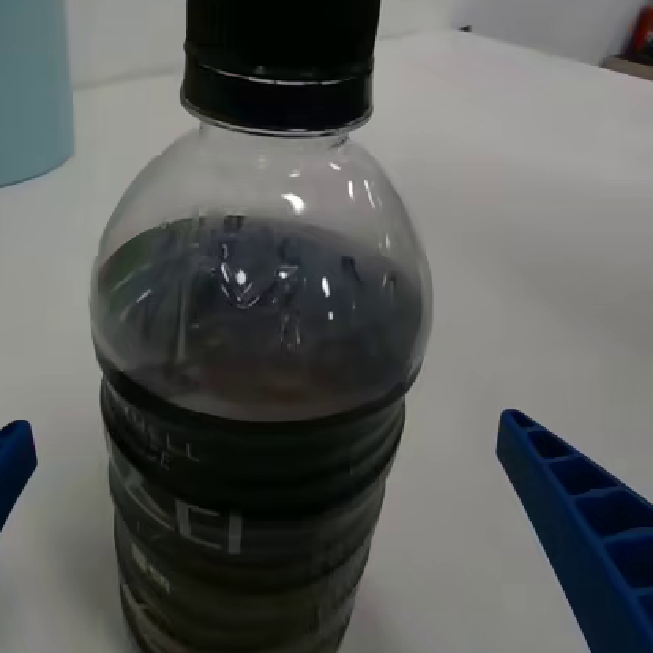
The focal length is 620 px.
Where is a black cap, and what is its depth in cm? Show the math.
Pixel: (254, 40)
Edges: (187, 33), (373, 48)
Apparent span = √((373 - 187)² + (48 - 33)²) = 187 px
True span ≈ 2.8 cm
Distance from the camera = focal length × true span / apparent span = 620 × 2.8 / 187 = 9.3 cm
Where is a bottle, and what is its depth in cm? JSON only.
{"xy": [259, 327], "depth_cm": 9.9}
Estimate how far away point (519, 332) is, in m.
0.317
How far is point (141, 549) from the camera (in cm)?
13.7
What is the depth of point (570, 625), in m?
0.194
